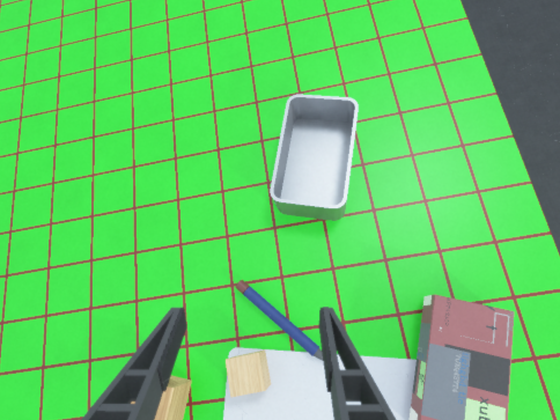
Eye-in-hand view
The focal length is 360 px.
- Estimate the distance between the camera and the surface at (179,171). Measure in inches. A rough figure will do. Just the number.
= 17
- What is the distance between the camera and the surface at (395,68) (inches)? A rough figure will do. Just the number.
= 17
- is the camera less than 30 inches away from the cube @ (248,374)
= yes
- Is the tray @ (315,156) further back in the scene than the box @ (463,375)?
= yes
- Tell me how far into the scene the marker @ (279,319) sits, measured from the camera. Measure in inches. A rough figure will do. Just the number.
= 14
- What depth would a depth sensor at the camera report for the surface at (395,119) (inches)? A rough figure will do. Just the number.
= 16
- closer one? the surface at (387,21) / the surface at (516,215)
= surface at (516,215)
